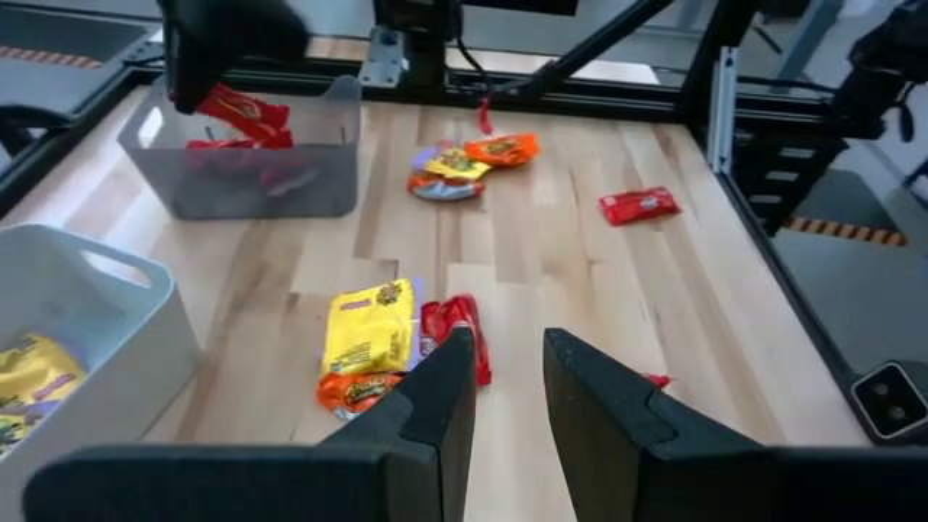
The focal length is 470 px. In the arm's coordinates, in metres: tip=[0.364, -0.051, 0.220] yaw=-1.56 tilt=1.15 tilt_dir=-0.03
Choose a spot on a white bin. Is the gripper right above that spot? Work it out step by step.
White bin: at (118, 319)
Spot straight below the gripper: below the picture
Gap right in the picture ≈ -0.261 m
Gap up in the picture ≈ 0.161 m
Picture right, in the arm's axes = (cos(yaw), sin(yaw)) = (cos(-1.56), sin(-1.56)) = (0.011, -1.000)
Picture up, in the arm's axes = (-sin(yaw), cos(yaw)) = (1.000, 0.011)
Move = gap right × picture right + gap up × picture up = -0.261 × (0.011, -1.000) + 0.161 × (1.000, 0.011) = (0.158, 0.263) m
Goal = tip + move = (0.364, -0.051) + (0.158, 0.263) = (0.522, 0.212) m
Distance to move = √(0.158² + 0.263²) = 0.307 m
Lined up (within 0.02 m)? 0.307 ≥ 0.02, so no
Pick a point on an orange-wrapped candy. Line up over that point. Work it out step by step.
Orange-wrapped candy: at (508, 151)
Spot straight below the gripper: below the picture
Gap right in the picture ≈ 0.051 m
Gap up in the picture ≈ 0.406 m
Picture right, in the arm's axes = (cos(yaw), sin(yaw)) = (cos(-1.56), sin(-1.56)) = (0.011, -1.000)
Picture up, in the arm's axes = (-sin(yaw), cos(yaw)) = (1.000, 0.011)
Move = gap right × picture right + gap up × picture up = 0.051 × (0.011, -1.000) + 0.406 × (1.000, 0.011) = (0.407, -0.047) m
Goal = tip + move = (0.364, -0.051) + (0.407, -0.047) = (0.771, -0.098) m
Distance to move = √(0.407² + (-0.047)²) = 0.410 m
Already lined up (within 0.02 m)? 0.410 ≥ 0.02, so no
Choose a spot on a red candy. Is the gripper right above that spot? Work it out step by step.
Red candy: at (627, 208)
Spot straight below the gripper: below the picture
Gap right in the picture ≈ 0.174 m
Gap up in the picture ≈ 0.329 m
Picture right, in the arm's axes = (cos(yaw), sin(yaw)) = (cos(-1.56), sin(-1.56)) = (0.011, -1.000)
Picture up, in the arm's axes = (-sin(yaw), cos(yaw)) = (1.000, 0.011)
Move = gap right × picture right + gap up × picture up = 0.174 × (0.011, -1.000) + 0.329 × (1.000, 0.011) = (0.331, -0.170) m
Goal = tip + move = (0.364, -0.051) + (0.331, -0.170) = (0.695, -0.221) m
Distance to move = √(0.331² + (-0.170)²) = 0.372 m
Lined up (within 0.02 m)? 0.372 ≥ 0.02, so no
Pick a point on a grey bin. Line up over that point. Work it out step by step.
Grey bin: at (208, 189)
Spot straight below the gripper: below the picture
Gap right in the picture ≈ -0.226 m
Gap up in the picture ≈ 0.277 m
Picture right, in the arm's axes = (cos(yaw), sin(yaw)) = (cos(-1.56), sin(-1.56)) = (0.011, -1.000)
Picture up, in the arm's axes = (-sin(yaw), cos(yaw)) = (1.000, 0.011)
Move = gap right × picture right + gap up × picture up = -0.226 × (0.011, -1.000) + 0.277 × (1.000, 0.011) = (0.275, 0.229) m
Goal = tip + move = (0.364, -0.051) + (0.275, 0.229) = (0.639, 0.178) m
Distance to move = √(0.275² + 0.229²) = 0.358 m
Already lined up (within 0.02 m)? 0.358 ≥ 0.02, so no
